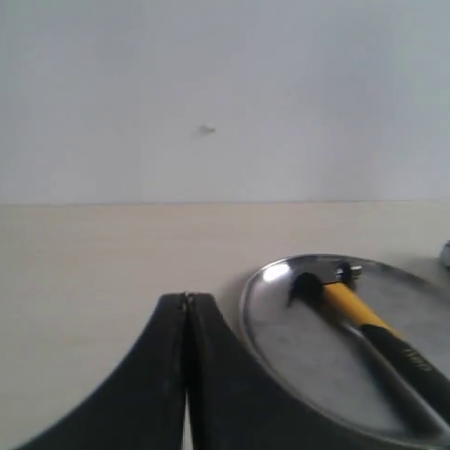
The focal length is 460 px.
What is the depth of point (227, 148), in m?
0.678
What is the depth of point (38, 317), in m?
0.472
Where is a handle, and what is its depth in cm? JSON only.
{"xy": [444, 397], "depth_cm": 36.3}
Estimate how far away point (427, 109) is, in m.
0.689
